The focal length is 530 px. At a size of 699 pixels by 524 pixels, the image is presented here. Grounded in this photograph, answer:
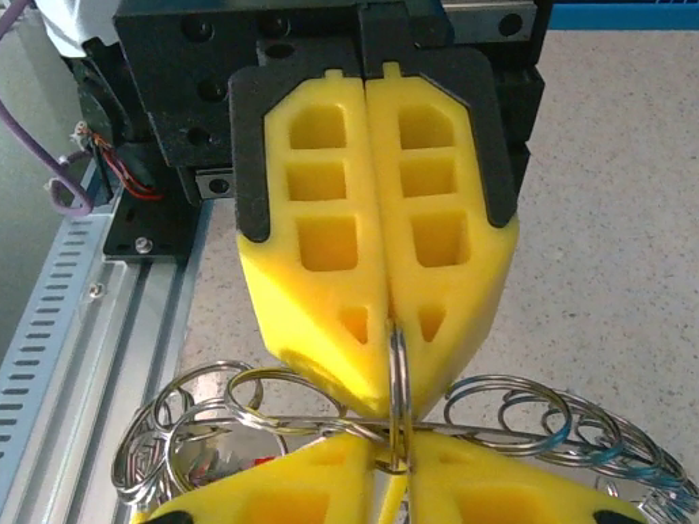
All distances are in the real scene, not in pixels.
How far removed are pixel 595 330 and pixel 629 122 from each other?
257mm

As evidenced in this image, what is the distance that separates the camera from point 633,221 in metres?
0.451

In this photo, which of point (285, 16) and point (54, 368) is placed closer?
point (285, 16)

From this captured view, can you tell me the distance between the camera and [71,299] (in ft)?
1.412

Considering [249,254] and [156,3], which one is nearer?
[249,254]

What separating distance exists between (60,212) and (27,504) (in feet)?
0.788

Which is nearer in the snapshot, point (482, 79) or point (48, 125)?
point (482, 79)

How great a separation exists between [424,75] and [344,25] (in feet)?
0.076

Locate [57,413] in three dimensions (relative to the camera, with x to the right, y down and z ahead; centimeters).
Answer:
(-20.1, 10.4, 37.6)

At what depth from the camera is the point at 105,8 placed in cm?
34.9

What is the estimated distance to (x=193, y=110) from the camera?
129 mm

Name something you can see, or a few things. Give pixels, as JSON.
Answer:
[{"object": "keyring", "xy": [399, 375]}]

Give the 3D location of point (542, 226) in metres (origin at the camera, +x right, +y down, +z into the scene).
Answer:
(0.168, -0.031, 0.453)

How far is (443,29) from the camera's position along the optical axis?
0.109 meters

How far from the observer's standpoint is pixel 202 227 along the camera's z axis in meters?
0.468

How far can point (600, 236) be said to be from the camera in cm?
44.3

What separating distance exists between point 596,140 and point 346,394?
507 mm

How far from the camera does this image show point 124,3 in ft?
0.377
